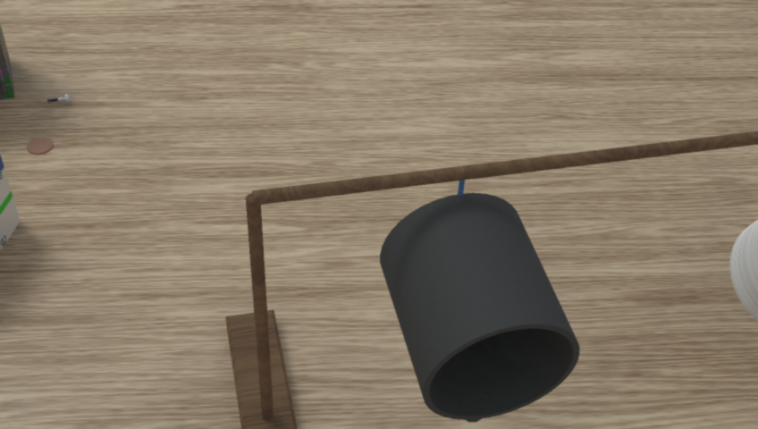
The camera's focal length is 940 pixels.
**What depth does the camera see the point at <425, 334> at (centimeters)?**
Approximately 40.9 cm.

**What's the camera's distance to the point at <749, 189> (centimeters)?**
It's about 70.5 cm away.

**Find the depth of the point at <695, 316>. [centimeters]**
The point at <695, 316> sits about 60.6 cm away.

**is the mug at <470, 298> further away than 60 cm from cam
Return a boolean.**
false

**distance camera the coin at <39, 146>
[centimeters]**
Its depth is about 70.7 cm.

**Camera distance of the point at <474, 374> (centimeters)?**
45.7 cm.

